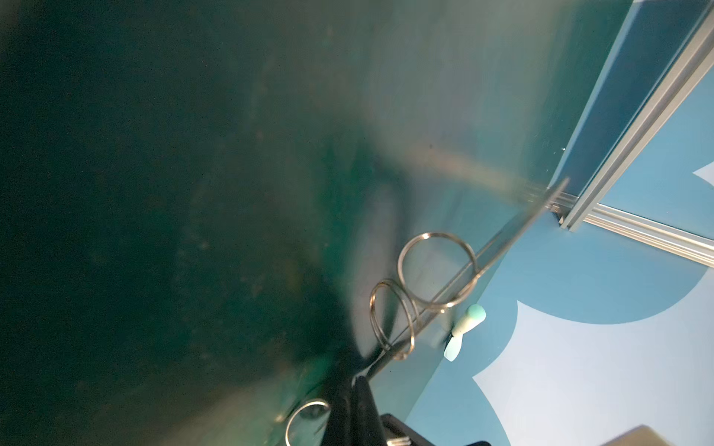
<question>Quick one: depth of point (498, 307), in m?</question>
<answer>0.620</answer>
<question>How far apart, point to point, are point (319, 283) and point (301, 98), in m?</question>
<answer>0.049</answer>
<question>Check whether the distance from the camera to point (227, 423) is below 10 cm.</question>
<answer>yes</answer>
